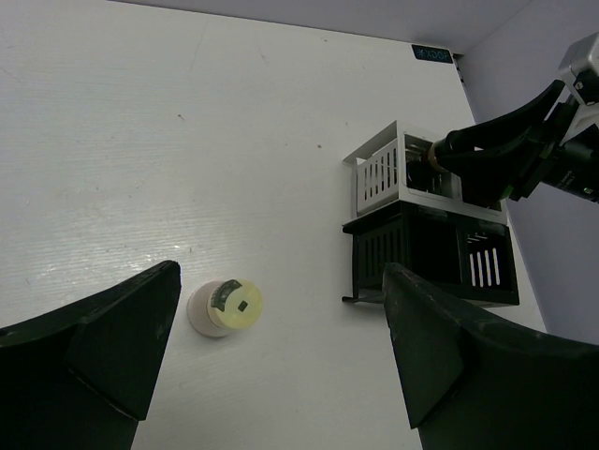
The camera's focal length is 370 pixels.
(1) Distance of the spot at pixel <254, 33> from the lens?
Solution: 22.4 inches
(2) Which is nearer in depth, the cream bottle located at <226, 307> or the spot at pixel <453, 140>?
Solution: The cream bottle located at <226, 307>
(3) Which one's further back, the spot at pixel <80, 126> or the spot at pixel <462, 90>?
Solution: The spot at pixel <462, 90>
(4) does the spot at pixel <264, 217> exceed 9 inches in distance from the camera
Solution: Yes
(5) From this vantage point, how far off is the spot at pixel <346, 364>?
Solution: 19.4 inches
(6) Find the real distance, not the image one, between the spot at pixel <264, 217> and the cream bottle located at <226, 307>.
Solution: 7.1 inches
(7) Judging from the image, how far is the spot at pixel <453, 140> from the spot at pixel <462, 90>?
Solution: 16.2 inches
